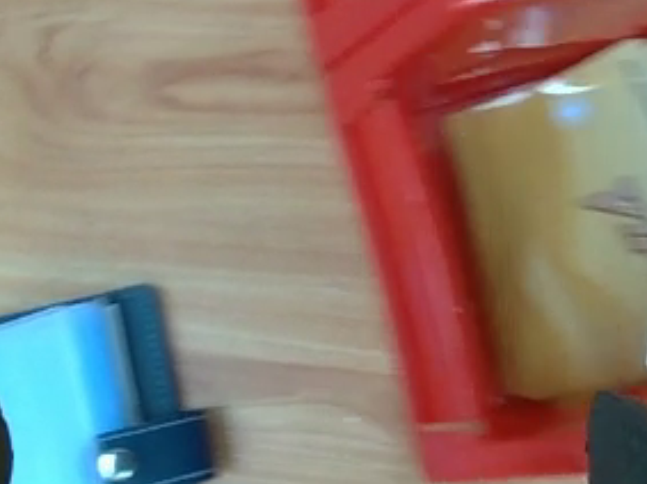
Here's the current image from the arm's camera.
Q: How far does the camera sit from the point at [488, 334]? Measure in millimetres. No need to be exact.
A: 290
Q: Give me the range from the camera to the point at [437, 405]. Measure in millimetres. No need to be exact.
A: 267
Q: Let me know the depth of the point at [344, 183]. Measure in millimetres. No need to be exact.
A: 314
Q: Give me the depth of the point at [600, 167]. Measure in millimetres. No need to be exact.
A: 290
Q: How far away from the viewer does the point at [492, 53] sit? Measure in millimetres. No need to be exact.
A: 267
